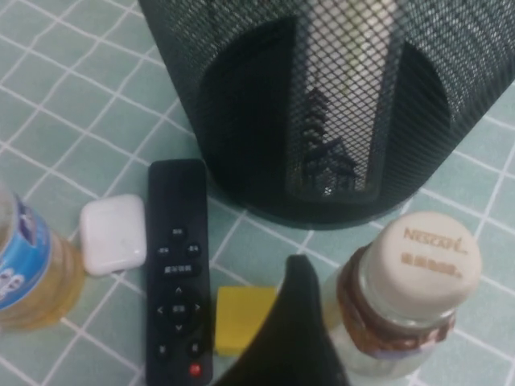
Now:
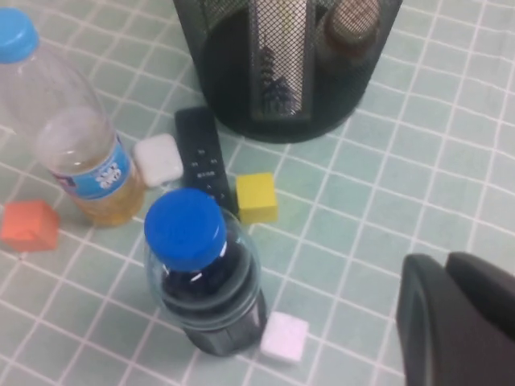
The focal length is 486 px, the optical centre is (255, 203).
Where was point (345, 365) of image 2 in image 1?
out of view
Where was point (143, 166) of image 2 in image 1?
[87, 244]
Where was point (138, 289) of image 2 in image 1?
out of view
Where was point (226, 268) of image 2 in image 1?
out of view
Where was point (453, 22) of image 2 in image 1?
out of view
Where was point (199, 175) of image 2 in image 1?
[167, 270]
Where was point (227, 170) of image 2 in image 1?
[212, 261]
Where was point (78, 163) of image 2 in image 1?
out of view
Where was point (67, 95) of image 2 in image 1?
out of view
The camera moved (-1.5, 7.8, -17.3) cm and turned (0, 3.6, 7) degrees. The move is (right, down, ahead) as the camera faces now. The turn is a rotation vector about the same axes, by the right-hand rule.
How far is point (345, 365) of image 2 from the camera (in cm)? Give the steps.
Same point in image 1: out of view, so can't triangulate
Depth: about 41.8 cm
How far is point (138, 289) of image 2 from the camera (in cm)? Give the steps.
Same point in image 1: out of view, so can't triangulate
Depth: about 45.8 cm
